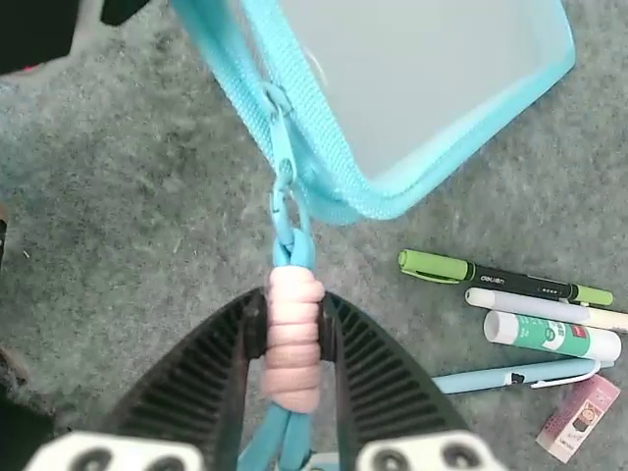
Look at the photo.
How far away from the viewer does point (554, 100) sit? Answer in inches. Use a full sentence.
Looking through the camera, point (554, 100) is about 10.7 in away.

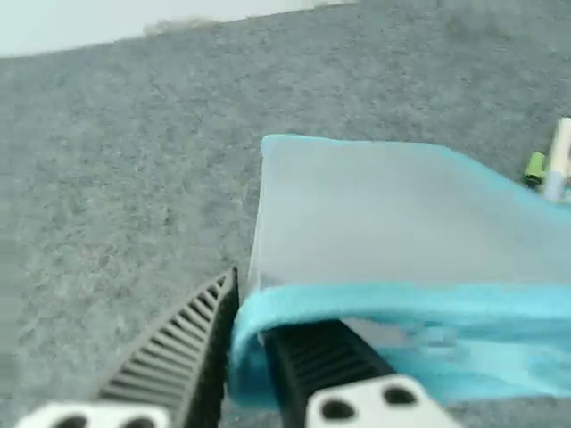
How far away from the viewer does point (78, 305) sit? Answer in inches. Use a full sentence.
Looking through the camera, point (78, 305) is about 8.6 in away.

